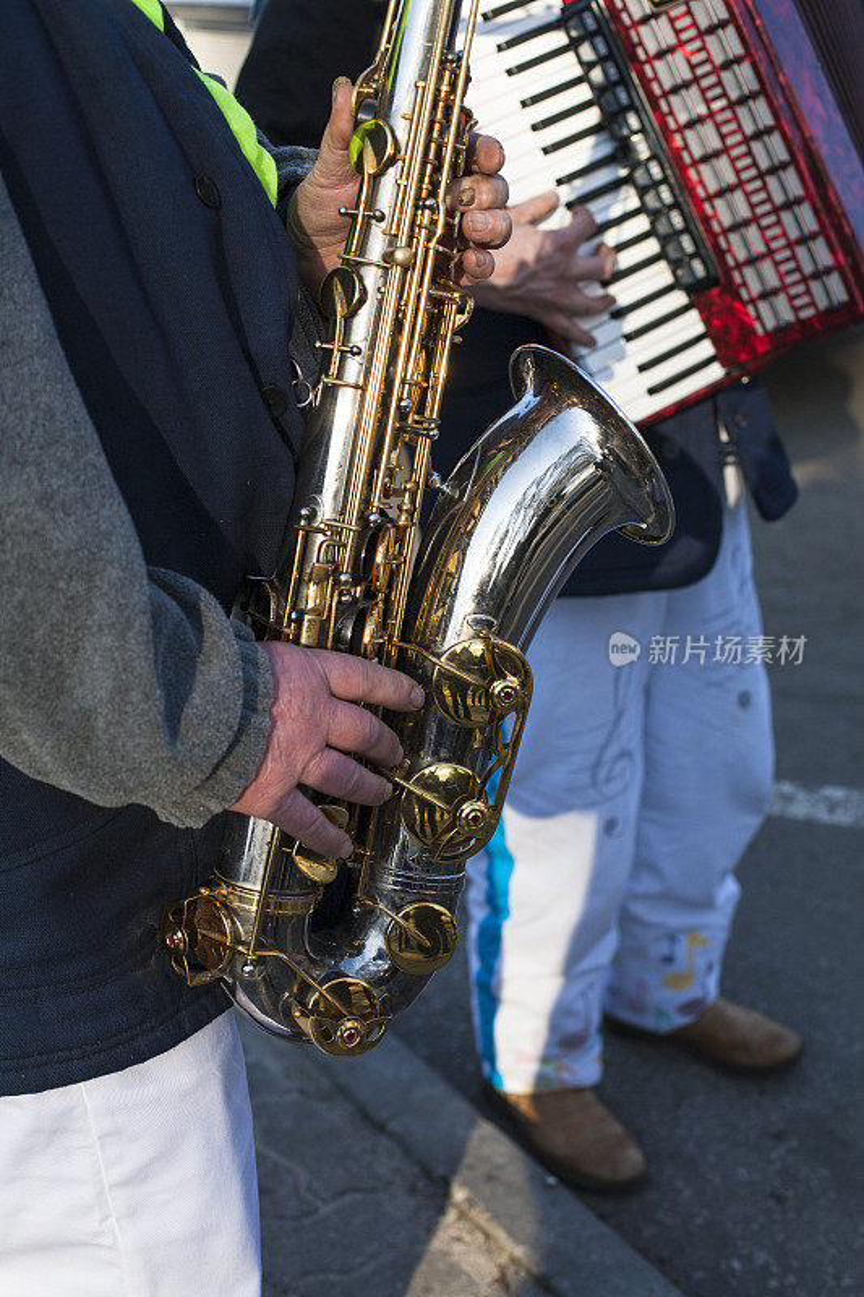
Tell me the distance between the camera and the spot at (54, 498). Give it in meters. 1.3 m
Figure out whether the spot at (54, 477) or the spot at (650, 34) is nearer the camera. the spot at (54, 477)
More than 1 m between the camera and the white trousers at pixel (623, 824)? (yes/no) yes
From the camera's point of view, which is nearer: the spot at (171, 680) or the brown shoe at pixel (574, 1137)? the spot at (171, 680)
